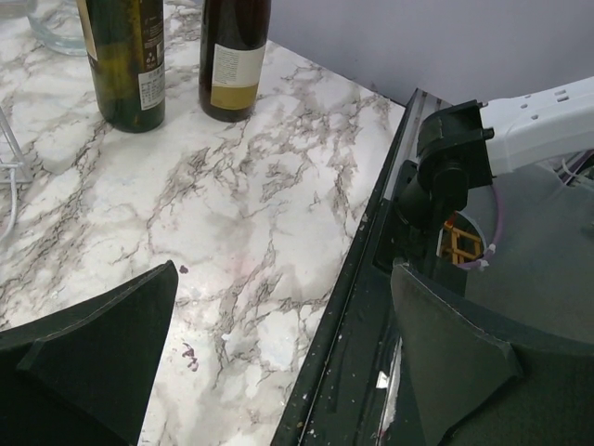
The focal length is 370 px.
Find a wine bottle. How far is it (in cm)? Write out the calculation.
Location: (234, 37)
Opposite edges: (200, 57), (262, 61)
Size in pixels = sqrt((262 - 200)^2 + (61 - 57)^2) = 62 px
Real size ≈ 7.1 cm
Distance = focal length * real size / size in pixels = 370 * 7.1 / 62 = 42.4 cm
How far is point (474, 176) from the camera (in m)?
0.363
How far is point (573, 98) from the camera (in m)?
0.313
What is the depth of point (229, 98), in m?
0.448
